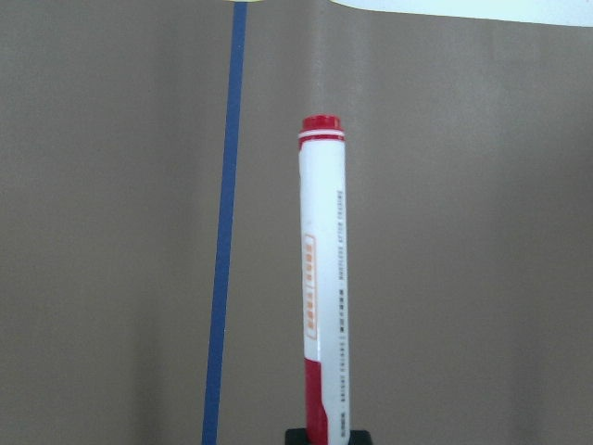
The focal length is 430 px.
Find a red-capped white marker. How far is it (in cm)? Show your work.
Location: (321, 134)
Edges: (302, 280), (346, 279)
Apparent size = √((346 − 302)² + (280 − 279)²) = 44 px
True size ≈ 1.4 cm
Depth = focal length × true size / apparent size = 430 × 1.4 / 44 = 13.7 cm
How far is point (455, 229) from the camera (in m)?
0.345
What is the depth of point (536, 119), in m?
0.363
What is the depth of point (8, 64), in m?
0.339
